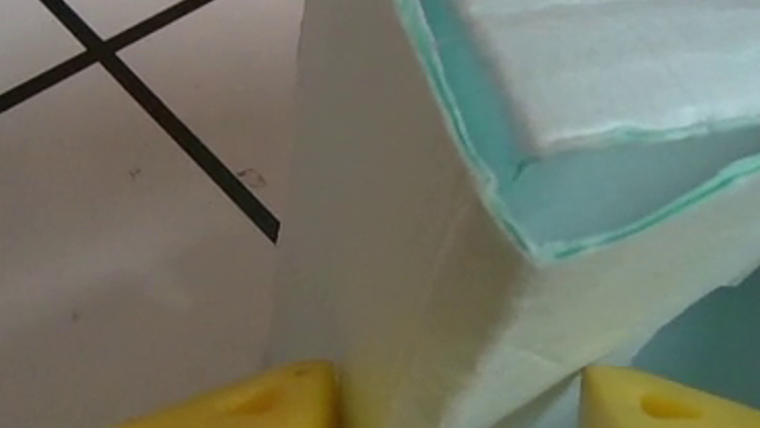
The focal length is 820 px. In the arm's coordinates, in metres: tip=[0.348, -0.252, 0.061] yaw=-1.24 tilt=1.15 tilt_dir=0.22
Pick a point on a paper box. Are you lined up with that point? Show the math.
Paper box: pixel (596, 56)
Where the gripper would land if lowered vertically: (459, 403)
Gap right in the image ≈ -0.002 m
Gap up in the image ≈ 0.009 m
Image right, in the arm's axes = (cos(yaw), sin(yaw)) = (cos(-1.24), sin(-1.24)) = (0.325, -0.946)
Image up, in the arm's axes = (-sin(yaw), cos(yaw)) = (0.946, 0.325)
Move = gap right · image right + gap up · image up = -0.002 · (0.325, -0.946) + 0.009 · (0.946, 0.325) = (0.008, 0.005) m
New position = tip + move = (0.348, -0.252) + (0.008, 0.005) = (0.356, -0.247) m
Length of the move = √(0.008² + 0.005²) = 0.009 m
Lined up (within 0.02 m)? 0.009 < 0.02, so yes
